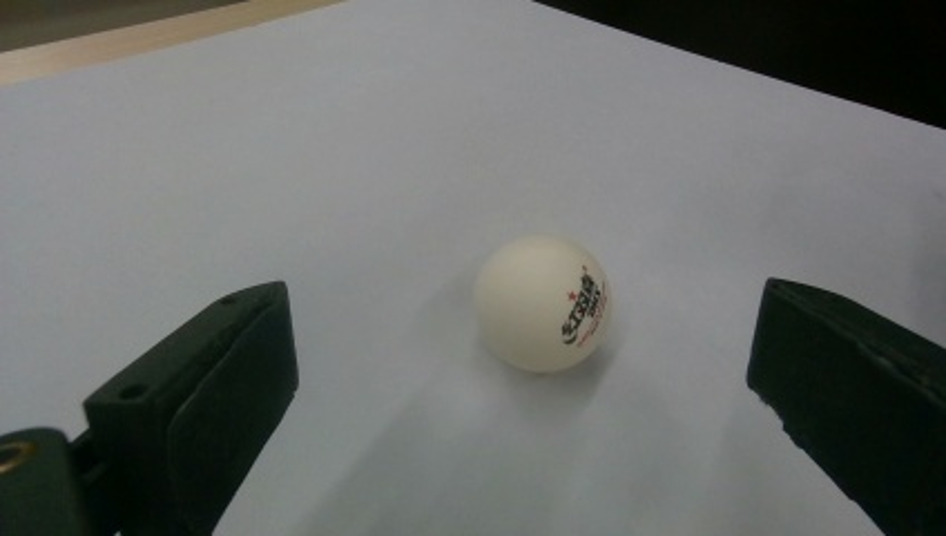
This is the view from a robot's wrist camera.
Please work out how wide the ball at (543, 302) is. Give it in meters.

The physical width of the ball at (543, 302) comes out to 0.036 m.

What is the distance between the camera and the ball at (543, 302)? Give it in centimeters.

Seen from the camera, the ball at (543, 302) lies at a depth of 12.5 cm.

